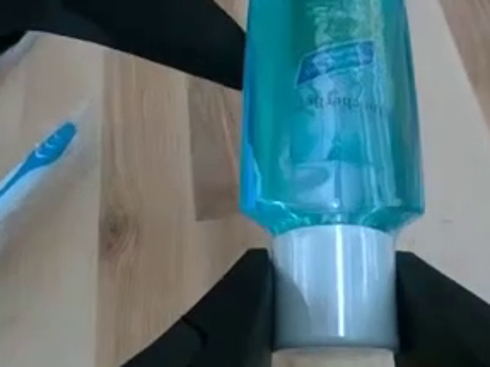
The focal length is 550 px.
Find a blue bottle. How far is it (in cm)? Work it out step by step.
Position in the image: (333, 157)
Edges: (243, 144), (419, 144)
Size in pixels = 419 - 243 = 176 px
True size ≈ 3.4 cm
Distance from the camera = focal length × true size / size in pixels = 550 × 3.4 / 176 = 10.6 cm
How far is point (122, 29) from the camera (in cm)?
13.2
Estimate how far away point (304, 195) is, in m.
0.10
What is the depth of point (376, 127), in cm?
10.3
